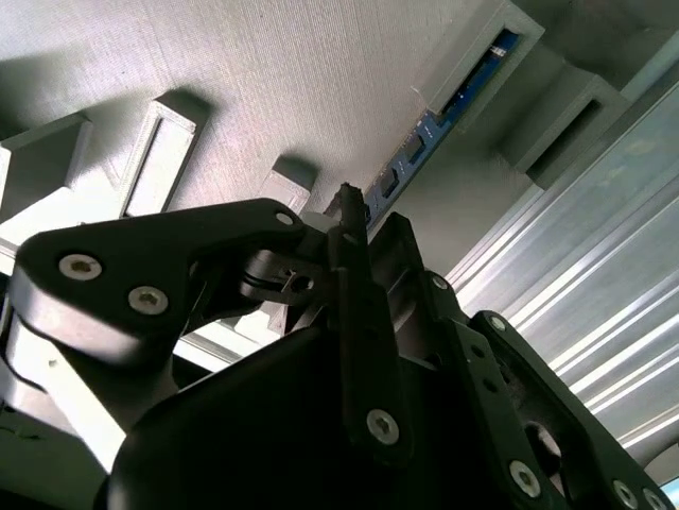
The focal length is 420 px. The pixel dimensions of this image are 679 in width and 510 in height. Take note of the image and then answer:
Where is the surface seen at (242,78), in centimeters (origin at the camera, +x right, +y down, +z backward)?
(-3.4, -6.2, -15.0)

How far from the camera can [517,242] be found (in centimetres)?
18.6

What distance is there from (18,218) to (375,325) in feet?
0.627

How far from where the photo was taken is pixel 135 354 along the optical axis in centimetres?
6.9

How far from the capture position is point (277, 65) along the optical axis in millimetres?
147

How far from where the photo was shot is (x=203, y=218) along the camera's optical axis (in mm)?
98

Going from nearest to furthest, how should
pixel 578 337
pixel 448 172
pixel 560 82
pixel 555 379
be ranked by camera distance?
pixel 555 379, pixel 560 82, pixel 448 172, pixel 578 337

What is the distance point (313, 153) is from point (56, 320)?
11.4 centimetres

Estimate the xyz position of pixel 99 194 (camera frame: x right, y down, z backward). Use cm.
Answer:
(-10.3, -2.4, -17.9)

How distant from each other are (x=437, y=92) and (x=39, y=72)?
0.143m

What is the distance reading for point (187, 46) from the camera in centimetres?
14.5

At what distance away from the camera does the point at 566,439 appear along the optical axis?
9.3 centimetres

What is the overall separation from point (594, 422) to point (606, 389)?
0.547 feet

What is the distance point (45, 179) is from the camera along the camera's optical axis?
0.157 metres

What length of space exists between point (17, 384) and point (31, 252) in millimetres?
26

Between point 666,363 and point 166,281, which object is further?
point 666,363

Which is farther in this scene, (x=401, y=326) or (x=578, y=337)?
(x=578, y=337)

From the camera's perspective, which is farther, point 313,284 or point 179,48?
point 179,48

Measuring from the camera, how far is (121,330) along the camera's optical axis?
0.066 m

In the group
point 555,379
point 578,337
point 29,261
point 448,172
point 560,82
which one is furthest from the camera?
point 578,337

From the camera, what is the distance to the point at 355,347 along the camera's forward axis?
81 millimetres

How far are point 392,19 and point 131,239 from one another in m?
0.110

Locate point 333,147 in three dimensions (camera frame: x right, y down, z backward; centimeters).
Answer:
(-0.2, -4.0, -16.2)
